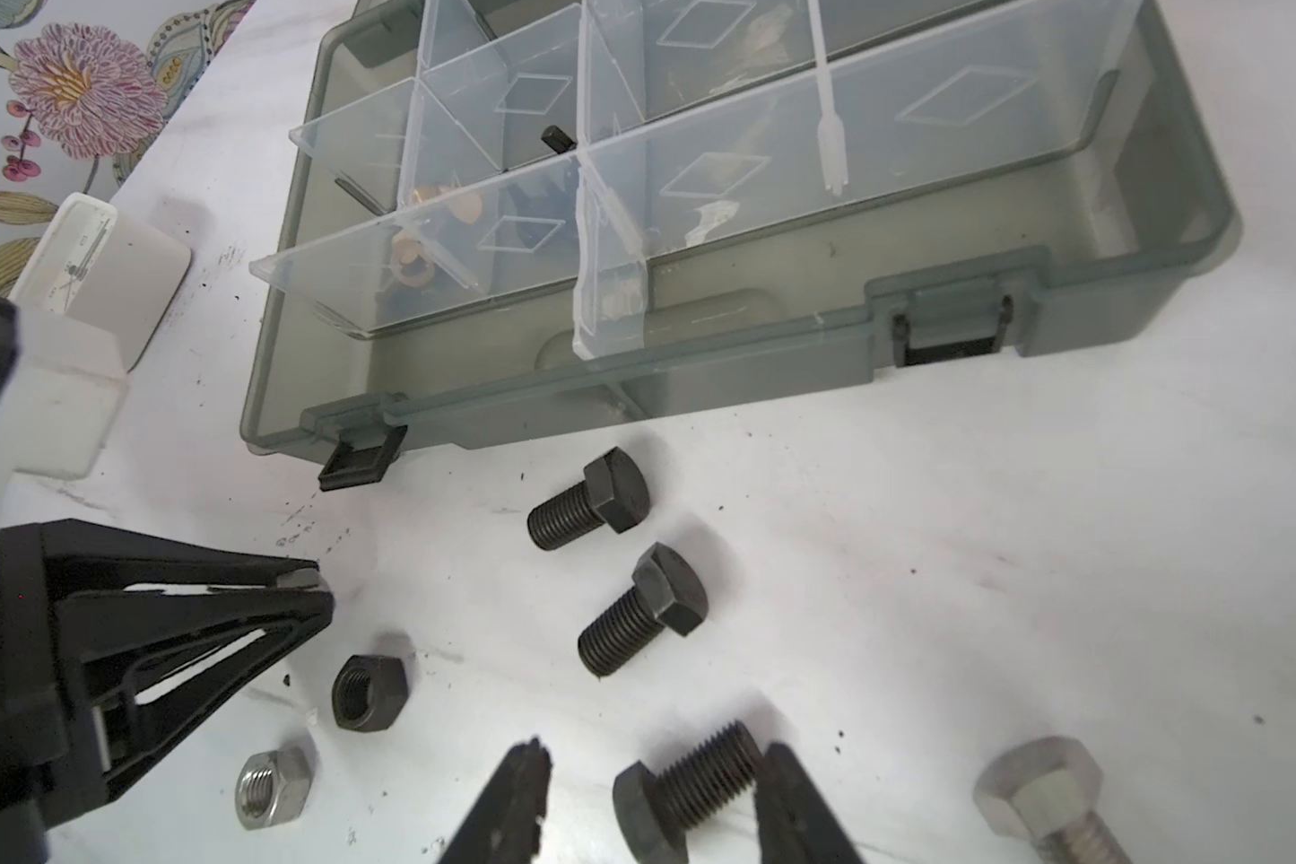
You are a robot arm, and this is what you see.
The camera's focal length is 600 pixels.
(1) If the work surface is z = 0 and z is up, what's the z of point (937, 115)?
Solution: Its height is 3.3cm.
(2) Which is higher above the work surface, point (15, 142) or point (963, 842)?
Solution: It's point (15, 142).
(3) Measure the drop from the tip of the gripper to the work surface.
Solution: The tips are 9.2cm up.
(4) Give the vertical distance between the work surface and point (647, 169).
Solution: Its height is 4.7cm.
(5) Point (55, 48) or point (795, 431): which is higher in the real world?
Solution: Point (55, 48) is higher.
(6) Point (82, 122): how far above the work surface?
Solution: Its height is 2.0cm.
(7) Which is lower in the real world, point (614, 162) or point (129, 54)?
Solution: Point (129, 54) is lower.
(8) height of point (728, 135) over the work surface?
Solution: It's 5.0cm up.
